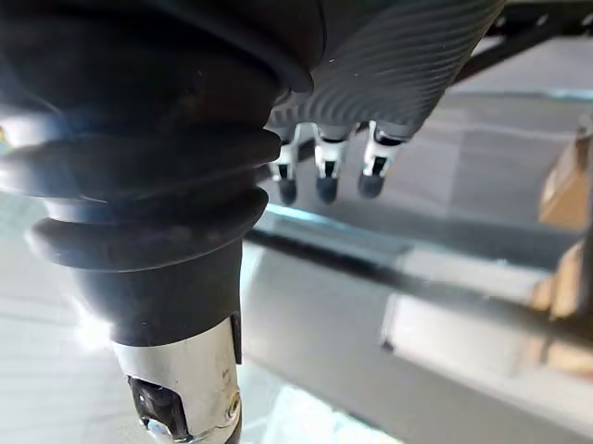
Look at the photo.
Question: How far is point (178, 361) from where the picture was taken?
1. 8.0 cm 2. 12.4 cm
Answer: 1

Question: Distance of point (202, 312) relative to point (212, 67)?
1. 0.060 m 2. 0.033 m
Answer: 1

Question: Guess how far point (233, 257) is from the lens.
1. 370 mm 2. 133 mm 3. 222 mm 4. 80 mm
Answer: 4

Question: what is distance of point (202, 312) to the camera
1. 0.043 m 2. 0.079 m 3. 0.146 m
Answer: 2

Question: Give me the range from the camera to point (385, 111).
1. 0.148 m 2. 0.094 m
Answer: 2

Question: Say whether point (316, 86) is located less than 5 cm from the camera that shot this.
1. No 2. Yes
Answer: 1

